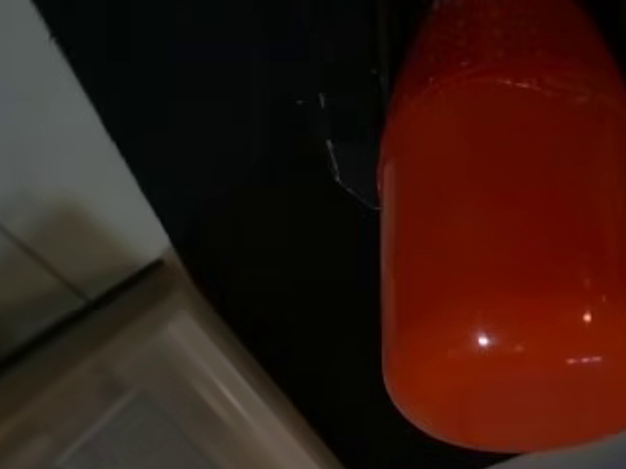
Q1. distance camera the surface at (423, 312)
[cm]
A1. Depth: 6.2 cm.

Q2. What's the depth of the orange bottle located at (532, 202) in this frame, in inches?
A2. Depth: 2.3 in.

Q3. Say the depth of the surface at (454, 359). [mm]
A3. Roughly 61 mm from the viewpoint.

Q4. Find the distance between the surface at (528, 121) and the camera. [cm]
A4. Around 6.2 cm.

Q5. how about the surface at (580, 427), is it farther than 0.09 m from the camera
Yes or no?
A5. No

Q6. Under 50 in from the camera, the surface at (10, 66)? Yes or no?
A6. Yes

